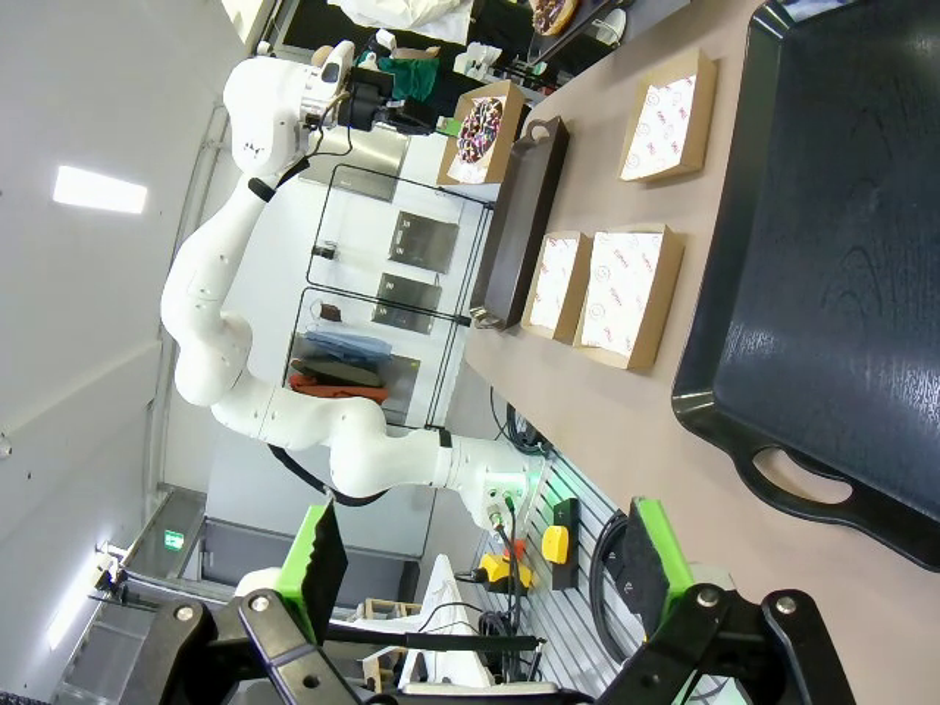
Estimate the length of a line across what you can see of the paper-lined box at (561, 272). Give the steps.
Physical span: about 14.5 cm
Edge pixels: (546, 336), (572, 232)
Span in pixels = sqrt((572 - 546)^2 + (336 - 232)^2) = 107 px
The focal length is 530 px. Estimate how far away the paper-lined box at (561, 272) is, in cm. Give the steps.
Depth = focal length * physical span / span in pixels = 530 * 14.5 / 107 = 71.8 cm
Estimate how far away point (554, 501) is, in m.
0.91
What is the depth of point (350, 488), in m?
0.94
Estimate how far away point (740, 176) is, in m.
0.38
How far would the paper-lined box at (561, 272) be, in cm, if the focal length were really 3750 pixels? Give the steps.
Depth = focal length * physical span / span in pixels = 3750 * 14.5 / 107 = 508.2 cm
